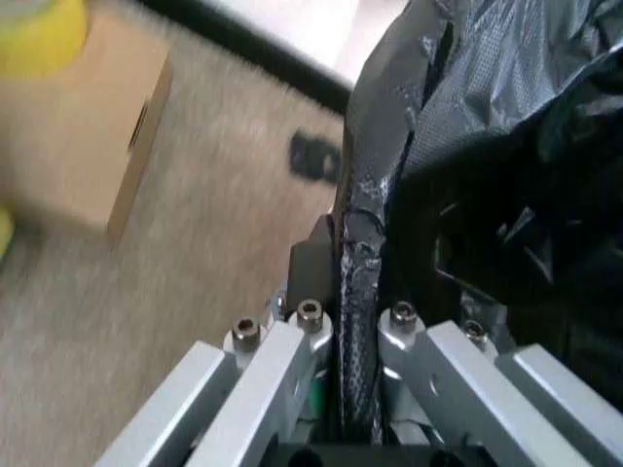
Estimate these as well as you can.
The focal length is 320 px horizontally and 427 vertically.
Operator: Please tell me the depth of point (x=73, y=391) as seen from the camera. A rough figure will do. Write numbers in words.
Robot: eleven inches
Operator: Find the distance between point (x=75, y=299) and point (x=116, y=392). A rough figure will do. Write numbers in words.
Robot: three inches
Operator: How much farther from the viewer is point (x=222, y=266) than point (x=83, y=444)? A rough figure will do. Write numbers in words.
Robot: four inches
